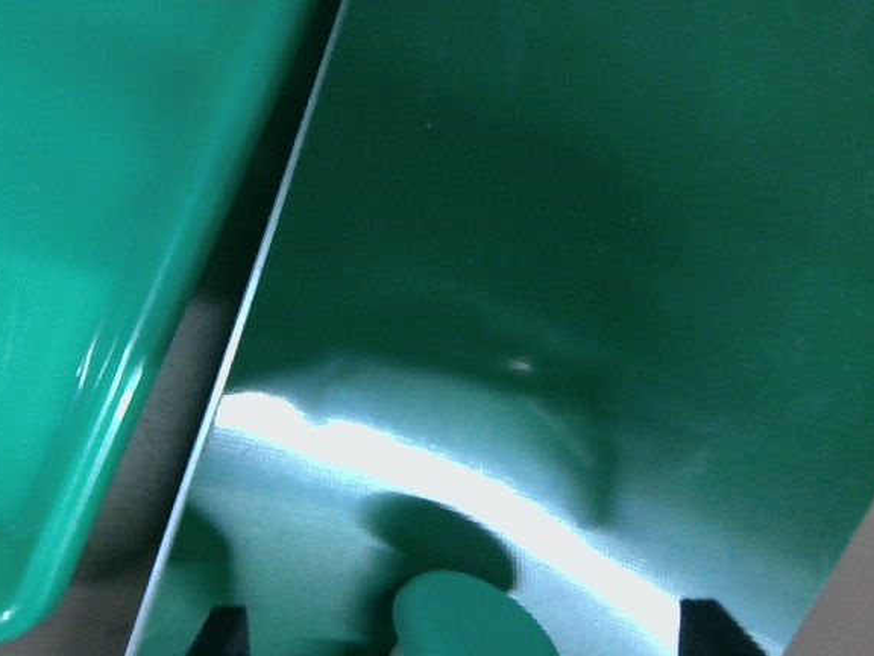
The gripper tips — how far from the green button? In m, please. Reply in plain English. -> 0.016 metres, roughly.
